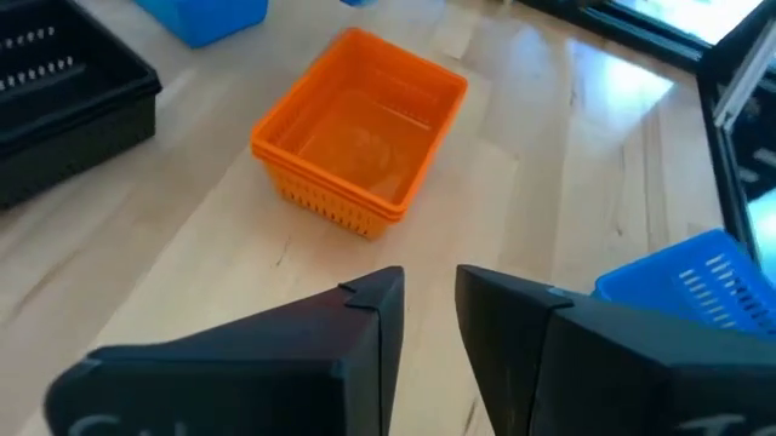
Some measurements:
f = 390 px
how far left or right do the fingers have to go to be in line with the blue basket located at (x=699, y=280)
(Unit: millimeters)

Right: 262 millimeters.

How do I reposition the tool tip sideways and up or down so it's aimed at the black basket located at (x=79, y=85), in millimeters?

Left: 261 millimeters and up: 52 millimeters.

Where along the depth axis is the black basket located at (x=79, y=85), counting from the camera, in millimeters?

311 millimeters.

would 500 millimeters of forward travel leave the gripper short of the blue basket located at (x=699, y=280)
Reply YES or NO.

NO.

